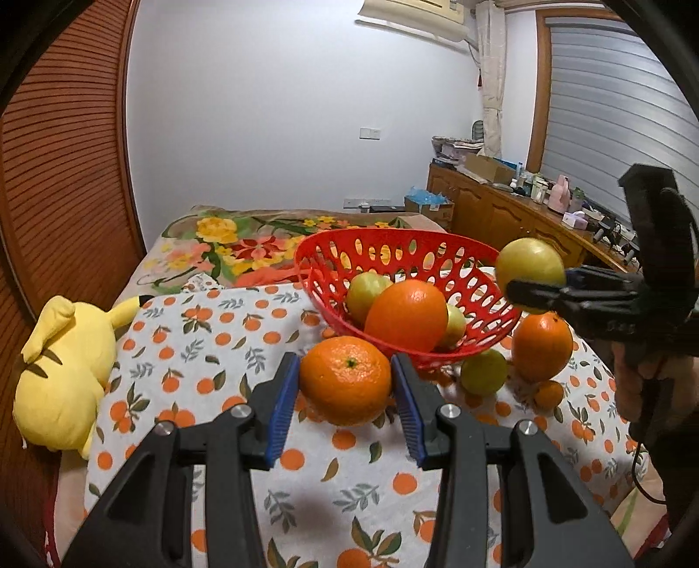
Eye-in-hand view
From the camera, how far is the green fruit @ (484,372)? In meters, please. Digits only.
0.228
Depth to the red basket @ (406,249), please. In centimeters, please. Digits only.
37.6
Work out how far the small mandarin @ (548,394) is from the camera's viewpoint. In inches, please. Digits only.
8.5
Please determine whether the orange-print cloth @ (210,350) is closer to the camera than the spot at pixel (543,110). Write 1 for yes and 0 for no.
1
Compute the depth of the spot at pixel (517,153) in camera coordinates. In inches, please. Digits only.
62.7
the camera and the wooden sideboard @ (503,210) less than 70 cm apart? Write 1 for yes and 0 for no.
0
